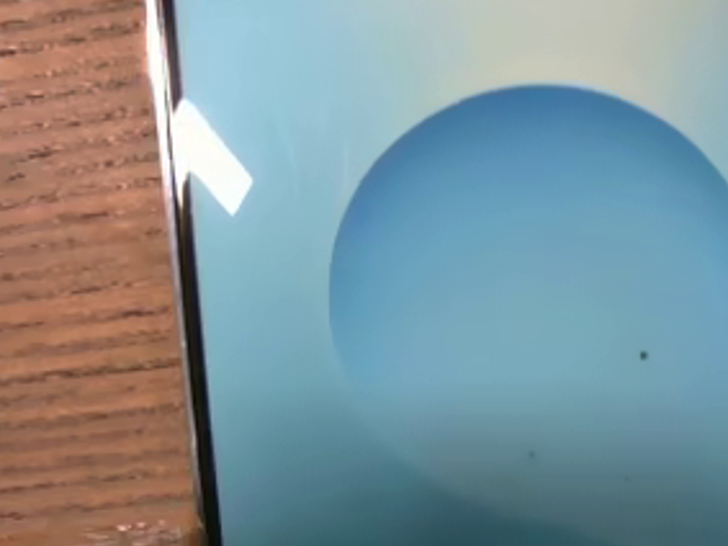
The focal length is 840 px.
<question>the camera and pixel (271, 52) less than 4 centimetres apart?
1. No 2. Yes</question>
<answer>1</answer>
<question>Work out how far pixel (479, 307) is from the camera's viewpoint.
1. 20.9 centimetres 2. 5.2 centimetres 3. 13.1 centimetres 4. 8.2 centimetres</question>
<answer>4</answer>
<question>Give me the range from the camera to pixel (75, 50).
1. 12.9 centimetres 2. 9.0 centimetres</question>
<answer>2</answer>
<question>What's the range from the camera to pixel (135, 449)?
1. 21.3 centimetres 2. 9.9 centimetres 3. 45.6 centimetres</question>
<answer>2</answer>
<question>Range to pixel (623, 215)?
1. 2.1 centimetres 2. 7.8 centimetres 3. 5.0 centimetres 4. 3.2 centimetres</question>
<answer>2</answer>
